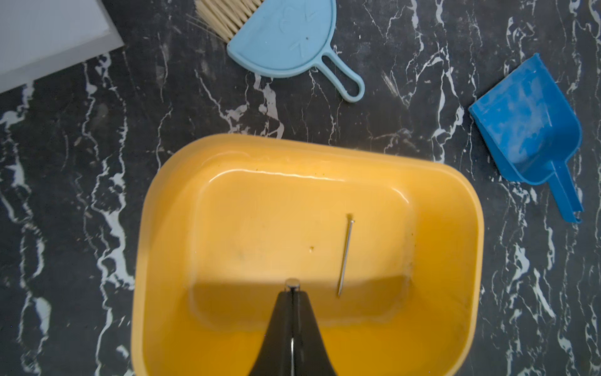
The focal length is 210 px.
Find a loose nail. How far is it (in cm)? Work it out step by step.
Location: (345, 257)
Opposite edges: (338, 296), (352, 219)
Span in pixels = √((352 - 338)² + (296 - 219)²) = 78 px
Actual span ≈ 7.3 cm
Depth = focal length × actual span / span in pixels = 210 × 7.3 / 78 = 19.7 cm
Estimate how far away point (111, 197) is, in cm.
16.8
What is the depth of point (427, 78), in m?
0.229
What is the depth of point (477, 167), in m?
0.247
